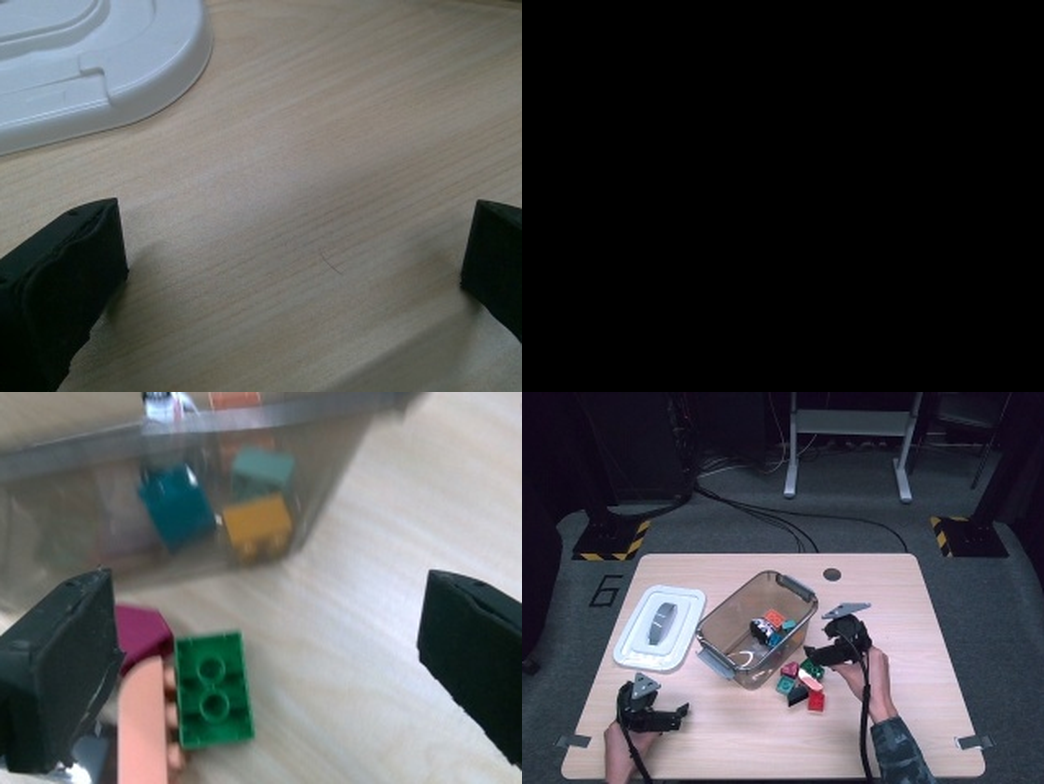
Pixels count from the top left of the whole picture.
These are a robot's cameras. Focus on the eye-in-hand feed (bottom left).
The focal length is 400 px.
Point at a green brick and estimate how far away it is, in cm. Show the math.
Pixel: (213, 691)
Edges: (204, 637), (218, 744)
Span in the image = sqrt((218 - 204)^2 + (744 - 637)^2) = 108 px
Actual span ≈ 4.7 cm
Distance = focal length * actual span / span in the image = 400 * 4.7 / 108 = 17.4 cm
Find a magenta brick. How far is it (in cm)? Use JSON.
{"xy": [142, 630], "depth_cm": 18.2}
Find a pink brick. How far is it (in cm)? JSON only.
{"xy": [143, 729], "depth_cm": 16.3}
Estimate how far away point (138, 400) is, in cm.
29.0
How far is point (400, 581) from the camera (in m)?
0.223
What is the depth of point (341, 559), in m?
0.231
